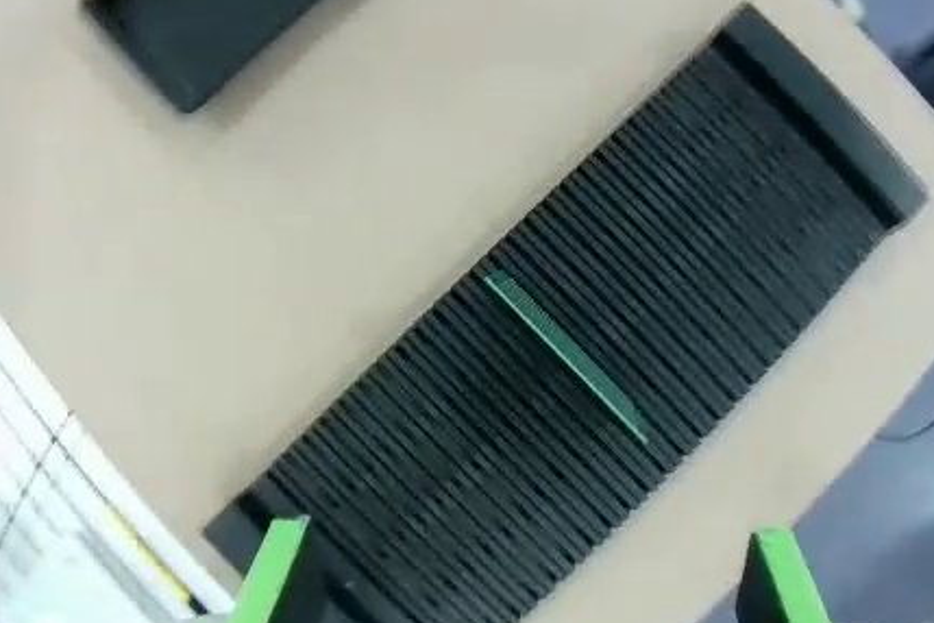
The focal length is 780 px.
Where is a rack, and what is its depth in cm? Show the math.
Pixel: (695, 218)
Edge pixels: (477, 268), (673, 470)
Apparent size = sqrt((673 - 477)^2 + (470 - 268)^2) = 281 px
Actual size: about 17.4 cm
Distance from the camera = focal length * actual size / apparent size = 780 * 17.4 / 281 = 48.3 cm
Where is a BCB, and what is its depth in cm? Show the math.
Pixel: (564, 353)
Edge pixels: (489, 271), (648, 436)
Apparent size = sqrt((648 - 489)^2 + (436 - 271)^2) = 229 px
Actual size: about 14.0 cm
Distance from the camera = focal length * actual size / apparent size = 780 * 14.0 / 229 = 47.7 cm
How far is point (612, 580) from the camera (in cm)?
48.4
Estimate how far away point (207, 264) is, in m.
0.479
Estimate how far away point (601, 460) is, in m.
0.470
